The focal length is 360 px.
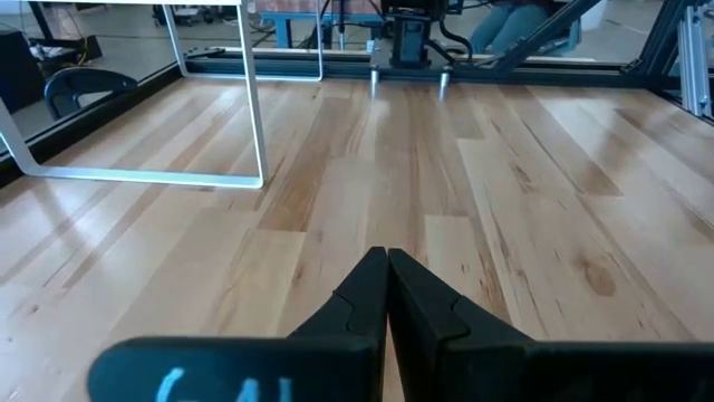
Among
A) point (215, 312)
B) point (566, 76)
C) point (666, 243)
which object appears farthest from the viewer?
point (566, 76)

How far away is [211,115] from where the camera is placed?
431 mm

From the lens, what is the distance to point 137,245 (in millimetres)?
246

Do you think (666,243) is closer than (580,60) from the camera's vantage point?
Yes

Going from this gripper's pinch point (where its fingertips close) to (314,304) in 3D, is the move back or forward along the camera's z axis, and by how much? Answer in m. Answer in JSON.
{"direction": "forward", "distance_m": 0.099}

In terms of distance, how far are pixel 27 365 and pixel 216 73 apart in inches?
19.13

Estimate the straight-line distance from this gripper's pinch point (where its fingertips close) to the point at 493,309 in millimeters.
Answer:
125

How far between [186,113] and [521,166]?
0.38m

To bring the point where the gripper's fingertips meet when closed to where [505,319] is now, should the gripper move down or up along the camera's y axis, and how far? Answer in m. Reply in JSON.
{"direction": "down", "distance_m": 0.045}

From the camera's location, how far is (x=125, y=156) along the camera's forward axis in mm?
345

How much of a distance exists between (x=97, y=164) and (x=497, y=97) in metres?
0.48

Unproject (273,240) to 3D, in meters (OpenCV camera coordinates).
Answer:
(-0.059, 0.024, 0.252)

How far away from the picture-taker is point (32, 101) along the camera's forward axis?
2.44 metres

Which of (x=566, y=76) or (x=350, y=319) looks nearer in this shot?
(x=350, y=319)

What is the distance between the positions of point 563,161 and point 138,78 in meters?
0.53

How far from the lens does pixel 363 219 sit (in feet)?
0.90

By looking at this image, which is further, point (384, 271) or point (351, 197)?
point (351, 197)

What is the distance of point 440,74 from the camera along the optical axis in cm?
53.5

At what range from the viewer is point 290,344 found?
3.4 centimetres

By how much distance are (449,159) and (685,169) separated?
22.7 cm

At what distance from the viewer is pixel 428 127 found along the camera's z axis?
410mm

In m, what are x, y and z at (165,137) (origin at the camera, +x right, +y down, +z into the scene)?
(-0.205, -0.071, 0.381)

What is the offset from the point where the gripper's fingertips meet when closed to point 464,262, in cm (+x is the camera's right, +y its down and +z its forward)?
(5.9, 1.9, 12.7)

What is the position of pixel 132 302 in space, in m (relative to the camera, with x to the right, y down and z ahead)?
(-0.132, 0.056, 0.208)

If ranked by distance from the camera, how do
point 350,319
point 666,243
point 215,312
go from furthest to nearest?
point 666,243 → point 215,312 → point 350,319

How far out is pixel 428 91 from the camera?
20.39 inches

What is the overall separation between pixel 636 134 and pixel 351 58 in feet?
1.31
